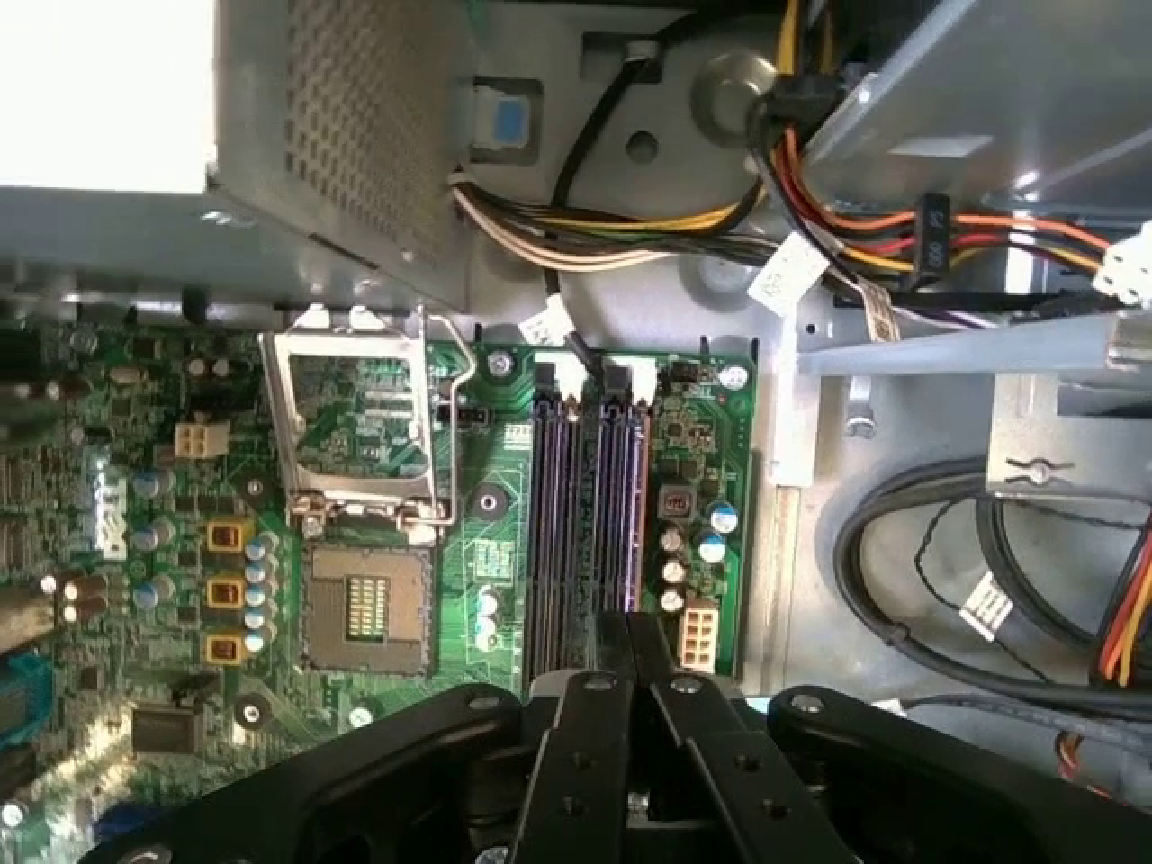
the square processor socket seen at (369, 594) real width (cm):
4.0
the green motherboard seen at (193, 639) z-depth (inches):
9.1
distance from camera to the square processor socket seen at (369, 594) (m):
0.228
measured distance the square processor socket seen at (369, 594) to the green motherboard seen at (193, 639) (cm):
6.1
